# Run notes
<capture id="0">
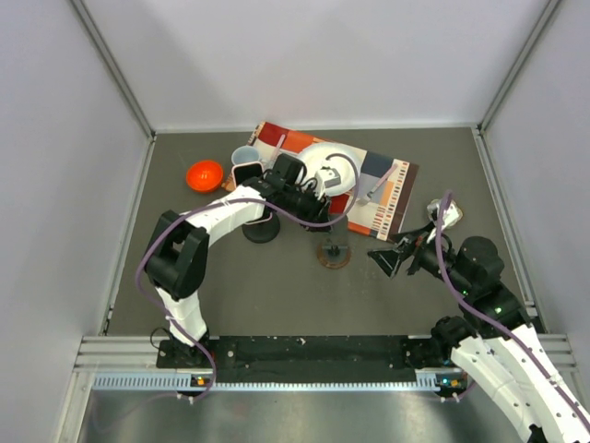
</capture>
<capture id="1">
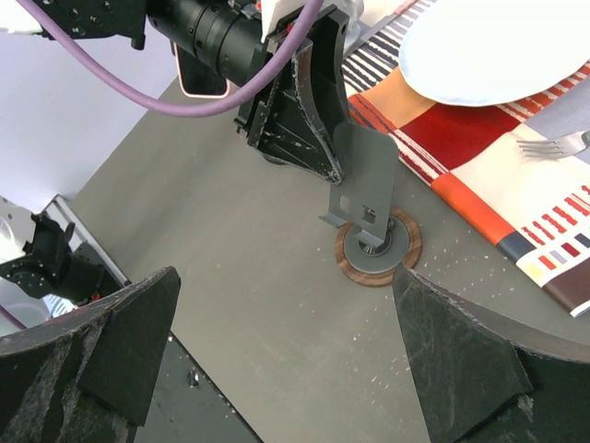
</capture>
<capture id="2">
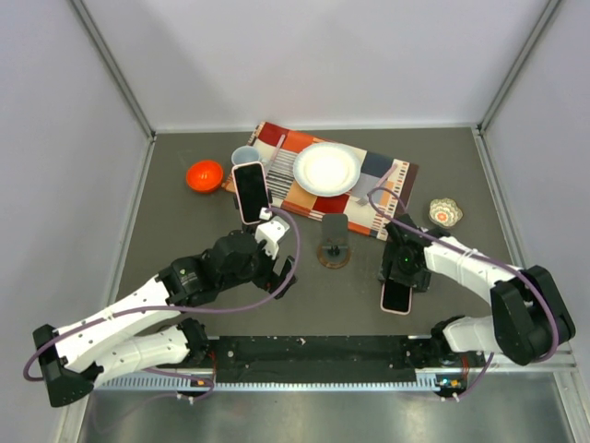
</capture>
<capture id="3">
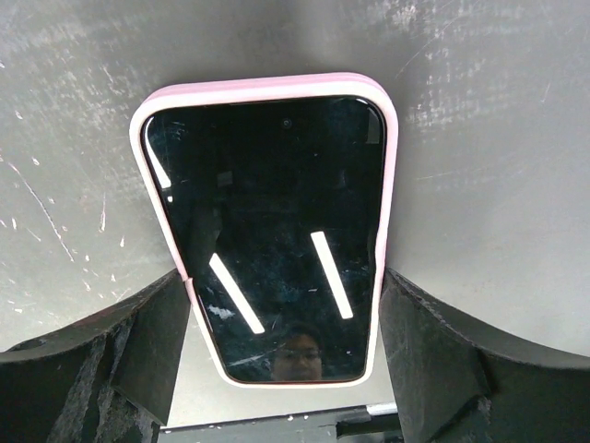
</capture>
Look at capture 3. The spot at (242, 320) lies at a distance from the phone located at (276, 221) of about 5.4 cm.
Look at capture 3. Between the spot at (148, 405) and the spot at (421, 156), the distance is 10.9 cm.
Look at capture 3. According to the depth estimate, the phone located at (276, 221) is 12.2 cm from the camera.
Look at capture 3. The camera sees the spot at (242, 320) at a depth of 15.3 cm.
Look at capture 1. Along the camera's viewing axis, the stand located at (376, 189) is 30.6 cm out.
